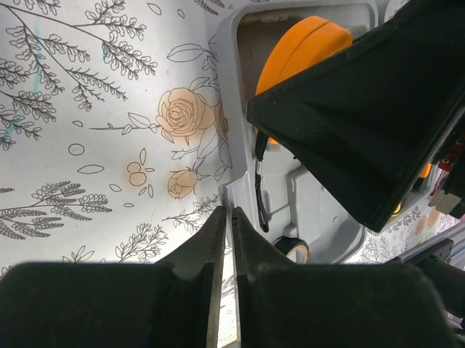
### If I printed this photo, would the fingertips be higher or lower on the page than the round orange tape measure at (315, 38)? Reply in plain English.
In the photo, the fingertips appear lower than the round orange tape measure at (315, 38).

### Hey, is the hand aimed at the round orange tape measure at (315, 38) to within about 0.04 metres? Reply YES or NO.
NO

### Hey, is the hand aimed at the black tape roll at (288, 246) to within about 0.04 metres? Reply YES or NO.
NO

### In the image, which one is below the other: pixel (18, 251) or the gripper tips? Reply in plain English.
In the image, pixel (18, 251) is below the gripper tips.

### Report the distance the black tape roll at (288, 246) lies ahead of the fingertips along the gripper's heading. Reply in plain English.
To be level with the black tape roll at (288, 246), the gripper must still advance 0.4 inches.

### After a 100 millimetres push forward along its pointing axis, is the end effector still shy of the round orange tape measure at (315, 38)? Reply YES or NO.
NO

